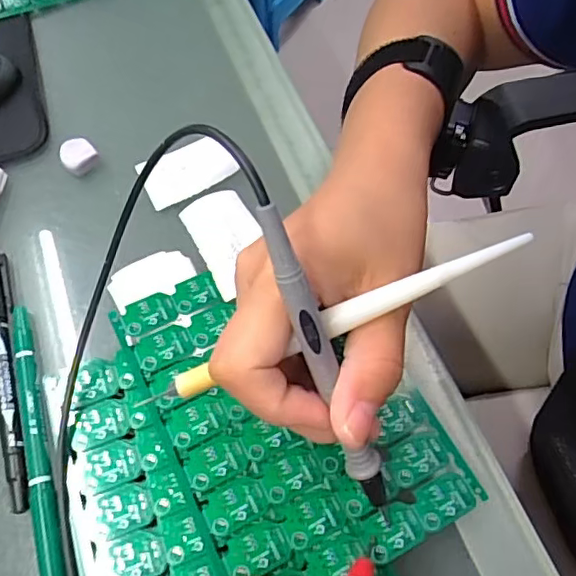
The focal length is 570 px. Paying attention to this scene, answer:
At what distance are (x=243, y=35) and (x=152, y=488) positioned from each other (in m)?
0.303

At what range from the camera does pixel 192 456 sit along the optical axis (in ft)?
0.809

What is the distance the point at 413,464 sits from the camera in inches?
9.78

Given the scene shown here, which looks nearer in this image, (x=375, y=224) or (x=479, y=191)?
(x=375, y=224)

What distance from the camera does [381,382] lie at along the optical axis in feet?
0.635

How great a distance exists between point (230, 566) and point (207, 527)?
0.017 metres

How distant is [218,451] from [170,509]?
0.098 feet

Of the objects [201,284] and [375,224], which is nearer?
[375,224]

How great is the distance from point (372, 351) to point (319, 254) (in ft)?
0.125

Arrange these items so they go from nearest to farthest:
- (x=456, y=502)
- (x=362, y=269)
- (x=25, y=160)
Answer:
(x=362, y=269)
(x=456, y=502)
(x=25, y=160)

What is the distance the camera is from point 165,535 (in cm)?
23.6

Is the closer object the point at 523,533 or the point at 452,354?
the point at 523,533

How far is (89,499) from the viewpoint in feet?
0.794

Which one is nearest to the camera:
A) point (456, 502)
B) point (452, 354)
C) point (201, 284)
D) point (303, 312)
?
point (303, 312)

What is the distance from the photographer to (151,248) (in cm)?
31.0

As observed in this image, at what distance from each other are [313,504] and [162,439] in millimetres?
71

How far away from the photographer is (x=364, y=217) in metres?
0.214

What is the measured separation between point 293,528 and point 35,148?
10.40 inches

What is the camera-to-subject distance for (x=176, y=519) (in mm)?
238

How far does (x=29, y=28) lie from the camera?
1.314ft

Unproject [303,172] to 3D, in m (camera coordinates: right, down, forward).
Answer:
(0.009, -0.070, 0.342)

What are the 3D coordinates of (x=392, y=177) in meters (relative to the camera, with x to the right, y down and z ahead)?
(0.043, -0.046, 0.232)

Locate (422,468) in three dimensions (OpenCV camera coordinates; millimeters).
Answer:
(58, 78, 248)
